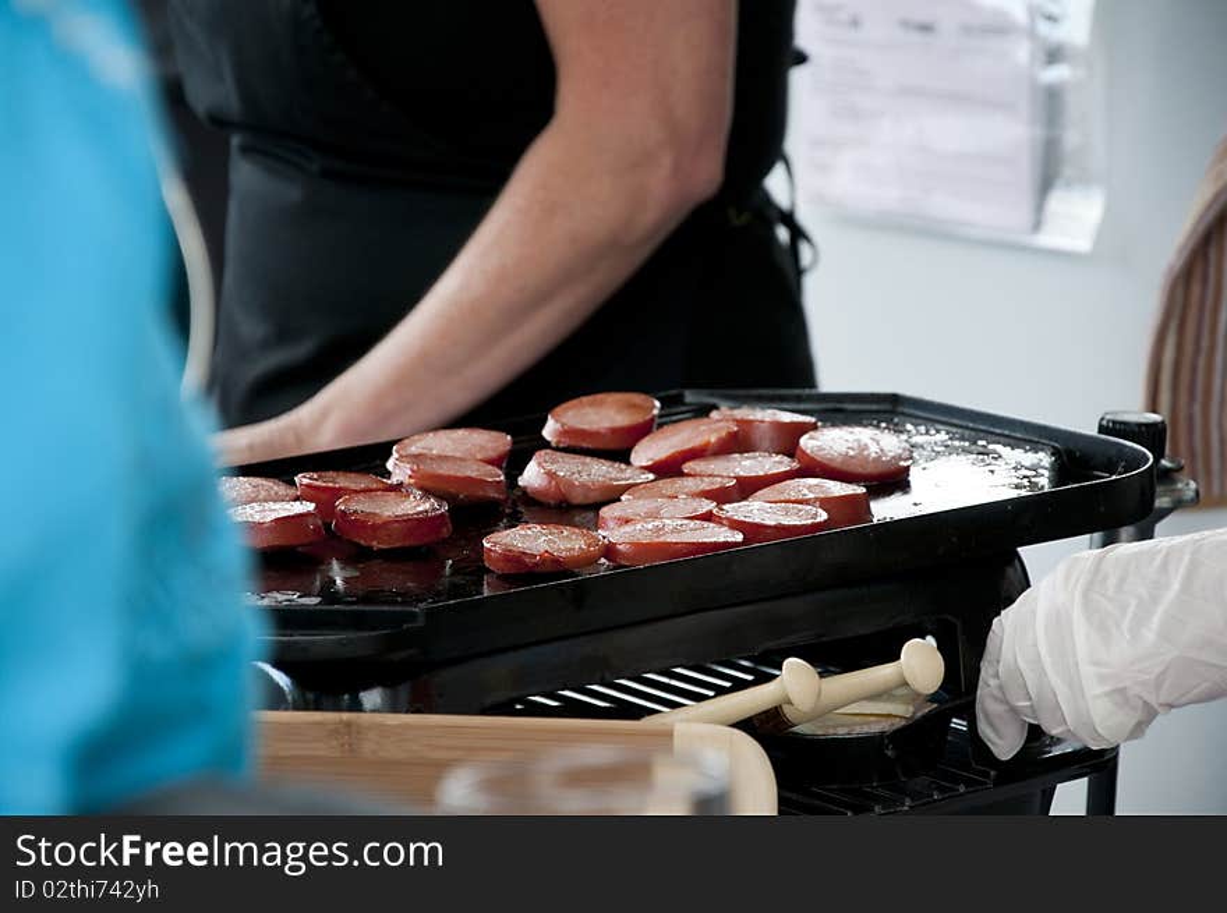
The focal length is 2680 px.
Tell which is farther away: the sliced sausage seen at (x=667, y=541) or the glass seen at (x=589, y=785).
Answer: sliced sausage
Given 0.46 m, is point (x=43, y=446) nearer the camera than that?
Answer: no
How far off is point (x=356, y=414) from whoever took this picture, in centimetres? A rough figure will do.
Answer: 166
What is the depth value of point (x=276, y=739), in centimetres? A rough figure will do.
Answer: 110
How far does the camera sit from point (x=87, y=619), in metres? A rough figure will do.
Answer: 0.71
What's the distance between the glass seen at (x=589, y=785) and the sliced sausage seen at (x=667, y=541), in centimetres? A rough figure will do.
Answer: 41
